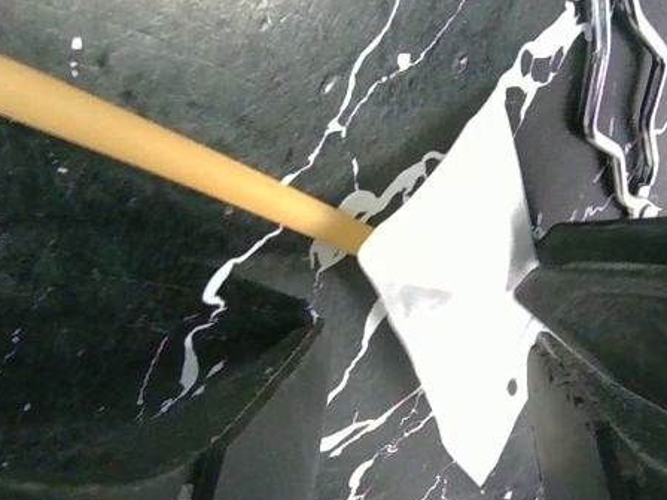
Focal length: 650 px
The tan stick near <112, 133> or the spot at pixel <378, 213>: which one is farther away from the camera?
The spot at pixel <378, 213>.
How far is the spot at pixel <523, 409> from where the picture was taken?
~23.4 cm.
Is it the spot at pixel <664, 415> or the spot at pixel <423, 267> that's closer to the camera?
The spot at pixel <664, 415>.
